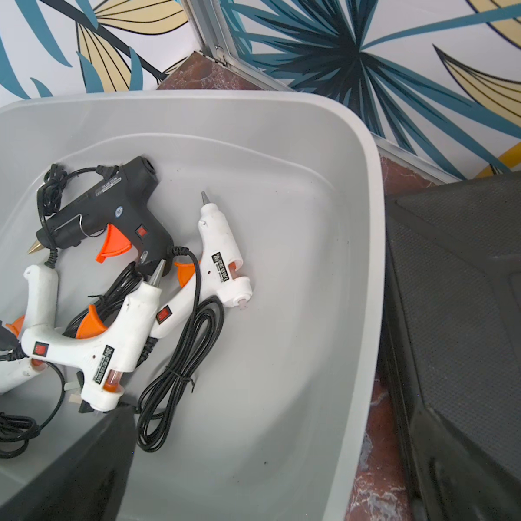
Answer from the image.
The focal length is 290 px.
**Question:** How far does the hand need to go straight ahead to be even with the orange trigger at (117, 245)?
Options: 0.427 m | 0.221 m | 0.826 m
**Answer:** 0.221 m

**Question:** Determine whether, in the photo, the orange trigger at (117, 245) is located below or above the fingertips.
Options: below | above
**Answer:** above

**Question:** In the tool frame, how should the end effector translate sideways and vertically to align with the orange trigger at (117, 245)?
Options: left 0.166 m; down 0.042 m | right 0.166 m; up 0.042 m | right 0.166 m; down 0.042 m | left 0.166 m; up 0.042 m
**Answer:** left 0.166 m; down 0.042 m

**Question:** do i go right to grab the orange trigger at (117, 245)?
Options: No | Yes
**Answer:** No

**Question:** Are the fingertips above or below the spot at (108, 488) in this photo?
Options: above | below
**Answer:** above

